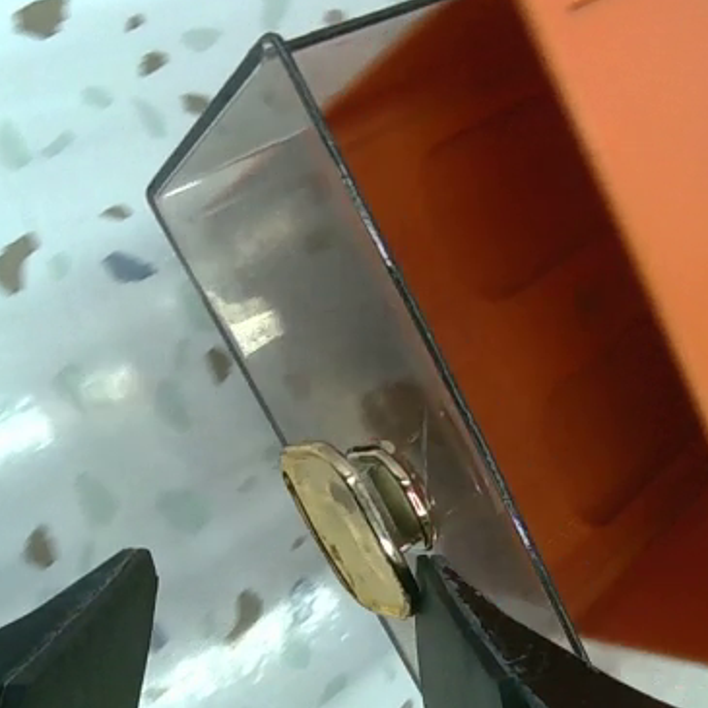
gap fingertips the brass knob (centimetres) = 2.2
